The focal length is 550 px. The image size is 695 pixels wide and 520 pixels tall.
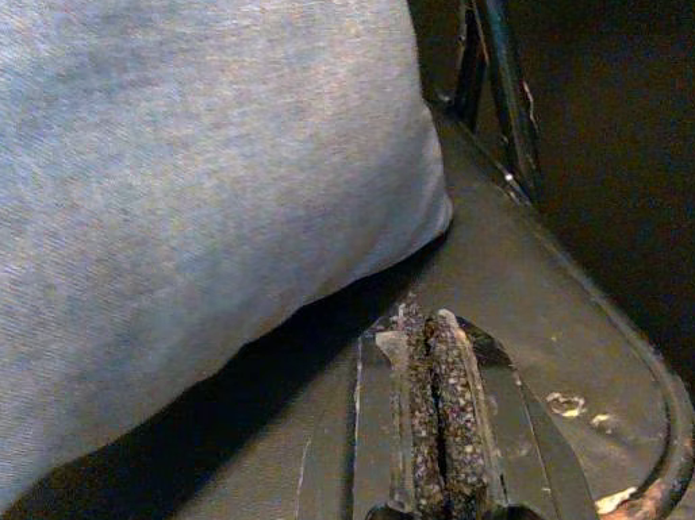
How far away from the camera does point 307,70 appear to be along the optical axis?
0.226m

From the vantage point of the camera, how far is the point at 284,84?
22.1 cm

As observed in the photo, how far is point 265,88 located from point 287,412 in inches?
5.64

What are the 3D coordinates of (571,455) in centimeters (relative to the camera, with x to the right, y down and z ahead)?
(3.0, 2.7, 7.2)

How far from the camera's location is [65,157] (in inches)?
7.09

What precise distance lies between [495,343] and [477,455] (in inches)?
0.96

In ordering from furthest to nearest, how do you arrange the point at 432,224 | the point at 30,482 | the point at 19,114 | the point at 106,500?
the point at 432,224, the point at 106,500, the point at 30,482, the point at 19,114

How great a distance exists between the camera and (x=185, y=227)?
0.199m

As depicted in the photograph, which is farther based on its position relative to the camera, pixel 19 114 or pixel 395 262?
pixel 395 262

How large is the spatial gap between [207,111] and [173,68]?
0.020 metres

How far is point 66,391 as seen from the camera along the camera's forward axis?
19.0cm

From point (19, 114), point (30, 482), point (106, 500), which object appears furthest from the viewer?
point (106, 500)

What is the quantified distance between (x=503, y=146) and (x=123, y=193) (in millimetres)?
271

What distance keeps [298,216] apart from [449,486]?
16.4cm

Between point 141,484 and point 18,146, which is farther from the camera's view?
point 141,484

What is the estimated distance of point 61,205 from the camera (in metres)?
0.180

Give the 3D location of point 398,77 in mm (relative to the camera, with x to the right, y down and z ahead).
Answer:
(23, -82, 246)

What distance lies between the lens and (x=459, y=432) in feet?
0.241

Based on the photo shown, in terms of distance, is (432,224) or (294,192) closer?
(294,192)

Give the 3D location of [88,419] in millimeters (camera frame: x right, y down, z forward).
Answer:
(-93, 57, 198)

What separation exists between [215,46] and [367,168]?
0.254ft

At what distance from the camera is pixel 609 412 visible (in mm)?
230

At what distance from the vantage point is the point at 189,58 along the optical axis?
0.690 feet
